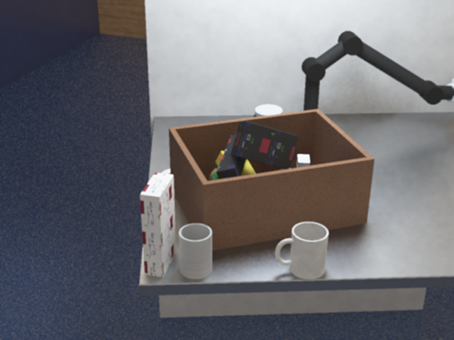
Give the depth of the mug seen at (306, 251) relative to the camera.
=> 4.7 feet.
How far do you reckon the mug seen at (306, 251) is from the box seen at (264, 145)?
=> 0.9 feet.
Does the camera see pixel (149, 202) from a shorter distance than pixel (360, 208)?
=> Yes.
